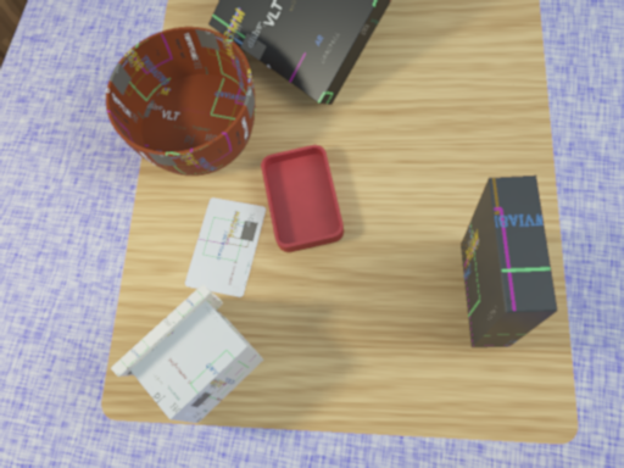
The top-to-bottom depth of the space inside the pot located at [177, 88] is 0.058 m.
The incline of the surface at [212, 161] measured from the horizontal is 80 degrees.
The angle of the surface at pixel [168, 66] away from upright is 12 degrees.
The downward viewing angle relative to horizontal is 69 degrees.
